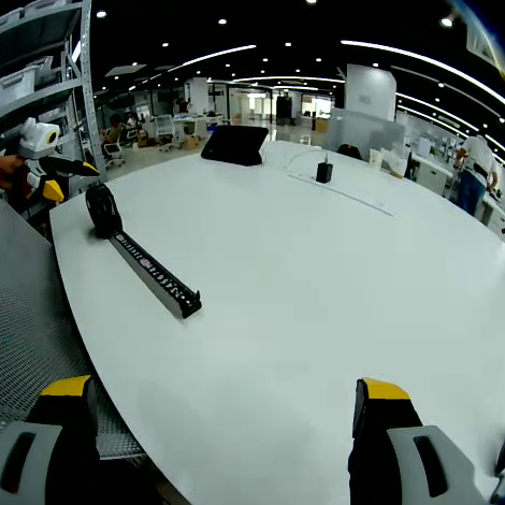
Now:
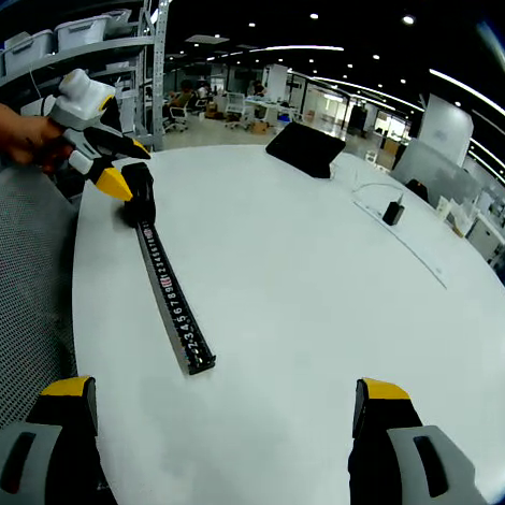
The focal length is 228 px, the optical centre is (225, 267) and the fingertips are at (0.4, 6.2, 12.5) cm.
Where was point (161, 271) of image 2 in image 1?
[139, 257]
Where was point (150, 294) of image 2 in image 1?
[137, 280]
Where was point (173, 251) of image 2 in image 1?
[145, 245]
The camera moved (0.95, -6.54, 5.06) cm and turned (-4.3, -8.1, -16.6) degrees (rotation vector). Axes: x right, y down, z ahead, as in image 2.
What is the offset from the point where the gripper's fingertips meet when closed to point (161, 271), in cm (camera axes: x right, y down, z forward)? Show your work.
Same point in image 1: (139, 257)
Lens distortion: small
Corrected for the turn = (139, 257) rotated by (4.3, 8.1, 16.6) degrees = (182, 222)
Shift in y = 222 - 271 = -49 px
Pixels from centre = 222 - 267 = -45 px
Depth = (focal length * move down - pixels from centre * move ahead) / shift = (228 * (-6.54) - (-45) * 5.06) / (-49) = (-1491.12 - (-227.7)) / (-49) = -1263.42 / (-49) = 25.8 cm
Right of the camera ≈ -7.4 cm
Down from the camera ≈ 0.4 cm
From the fingertips = (right, down, depth) - fingertips = (-7.4, 0.4, 25.8) - (0.4, 6.2, 12.5) = (-7.8, -5.8, 13.3) cm
Between the fingers? no
